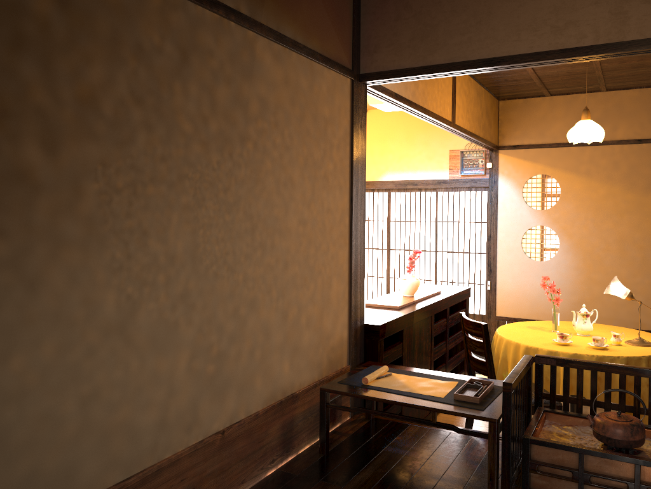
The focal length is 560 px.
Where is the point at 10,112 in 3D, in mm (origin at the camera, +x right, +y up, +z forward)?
(-850, 312, 1520)

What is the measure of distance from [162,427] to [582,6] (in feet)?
8.89

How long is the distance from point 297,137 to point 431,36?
103cm

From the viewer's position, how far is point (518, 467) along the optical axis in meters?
2.60

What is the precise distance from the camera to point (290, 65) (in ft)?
8.98

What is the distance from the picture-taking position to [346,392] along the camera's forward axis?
2.77 m

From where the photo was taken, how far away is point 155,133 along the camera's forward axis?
6.49ft

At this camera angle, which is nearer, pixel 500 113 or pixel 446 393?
pixel 446 393

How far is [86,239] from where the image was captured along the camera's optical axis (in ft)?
5.70

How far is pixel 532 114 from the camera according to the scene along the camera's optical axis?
659 centimetres

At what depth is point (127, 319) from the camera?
1885 millimetres

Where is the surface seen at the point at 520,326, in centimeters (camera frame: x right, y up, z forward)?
(170, -85, 490)

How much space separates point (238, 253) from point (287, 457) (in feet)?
3.56

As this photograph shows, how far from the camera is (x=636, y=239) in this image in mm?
6103

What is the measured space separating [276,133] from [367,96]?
10.3 ft

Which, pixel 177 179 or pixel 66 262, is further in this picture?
pixel 177 179

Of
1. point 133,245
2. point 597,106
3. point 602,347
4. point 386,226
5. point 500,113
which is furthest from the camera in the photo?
point 386,226

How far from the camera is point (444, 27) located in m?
3.13

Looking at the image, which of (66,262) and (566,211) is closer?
(66,262)

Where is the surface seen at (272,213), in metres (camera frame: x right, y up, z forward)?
(-0.25, 0.07, 2.62)

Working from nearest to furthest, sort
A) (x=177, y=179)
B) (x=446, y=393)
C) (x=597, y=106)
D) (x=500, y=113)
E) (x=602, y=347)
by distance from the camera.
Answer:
1. (x=177, y=179)
2. (x=446, y=393)
3. (x=602, y=347)
4. (x=597, y=106)
5. (x=500, y=113)

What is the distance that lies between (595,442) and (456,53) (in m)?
2.04

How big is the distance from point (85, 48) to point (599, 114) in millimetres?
5940
